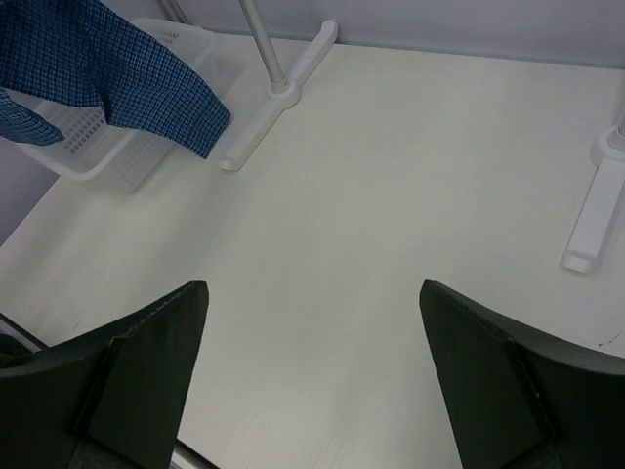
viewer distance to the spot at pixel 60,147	73 cm
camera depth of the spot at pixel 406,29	67 cm
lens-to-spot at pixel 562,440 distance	6 cm
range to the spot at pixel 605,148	47 cm
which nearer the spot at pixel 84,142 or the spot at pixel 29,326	The spot at pixel 29,326
